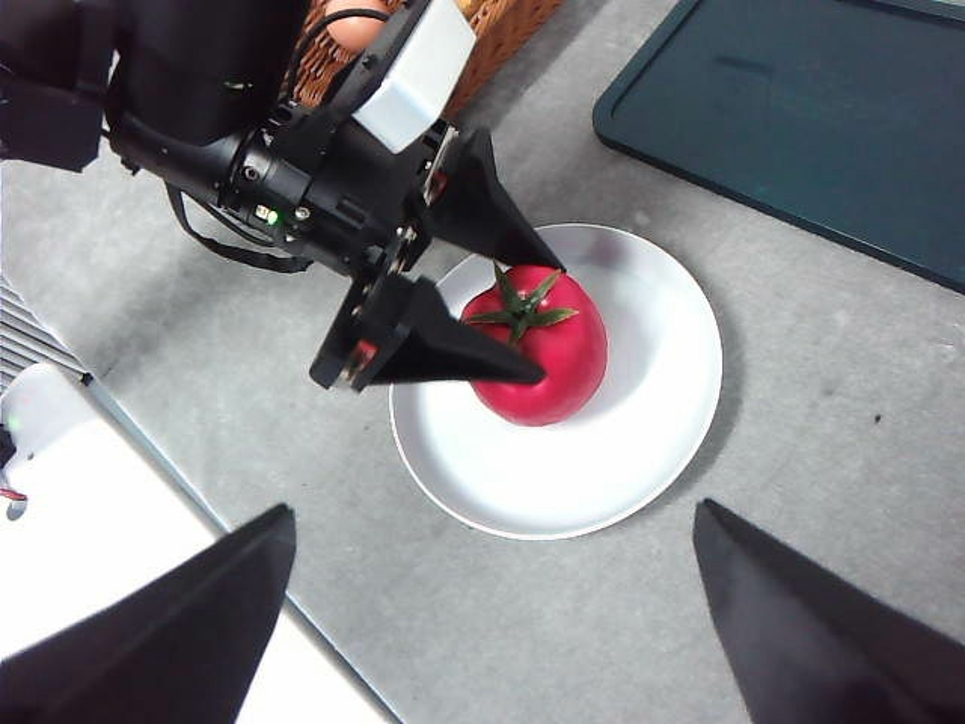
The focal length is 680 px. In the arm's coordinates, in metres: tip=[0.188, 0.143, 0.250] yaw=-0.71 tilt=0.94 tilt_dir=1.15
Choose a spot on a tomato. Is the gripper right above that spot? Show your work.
Tomato: pixel (558, 355)
Spot straight below the gripper: (673, 659)
Offset right in the image ≈ -0.030 m
Offset up in the image ≈ 0.128 m
Image right, in the arm's axes = (cos(yaw), sin(yaw)) = (cos(-0.71), sin(-0.71)) = (0.758, -0.652)
Image up, in the arm's axes = (-sin(yaw), cos(yaw)) = (0.652, 0.758)
Move = offset right × image right + offset up × image up = -0.030 × (0.758, -0.652) + 0.128 × (0.652, 0.758) = (0.061, 0.117) m
Target = tip + move = (0.188, 0.143) + (0.061, 0.117) = (0.249, 0.260) m
Distance to move = √(0.061² + 0.117²) = 0.132 m
Lined up (within 0.02 m)? 0.132 ≥ 0.02, so no
